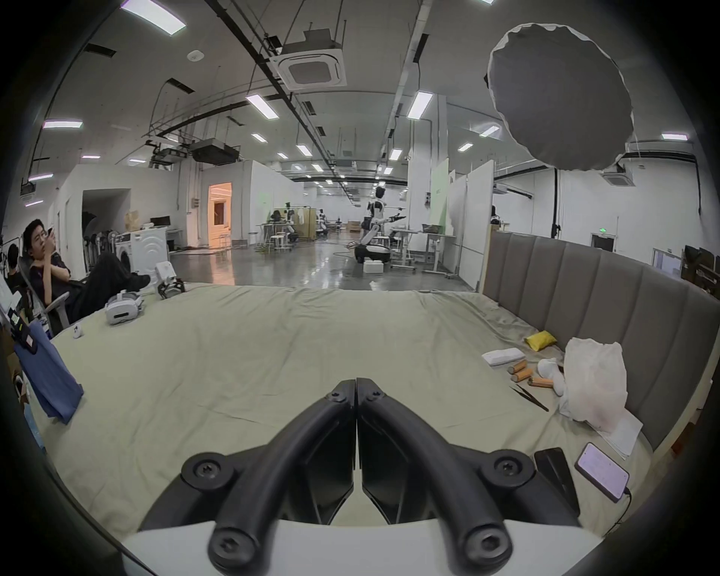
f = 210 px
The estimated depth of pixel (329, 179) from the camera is 6.4 metres.
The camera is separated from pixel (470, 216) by 2.8 metres.
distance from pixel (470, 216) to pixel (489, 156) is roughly 5.6 metres
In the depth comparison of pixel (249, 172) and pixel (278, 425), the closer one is pixel (278, 425).
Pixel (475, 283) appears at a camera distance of 2.6 metres.
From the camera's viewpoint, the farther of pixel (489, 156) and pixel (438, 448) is pixel (489, 156).
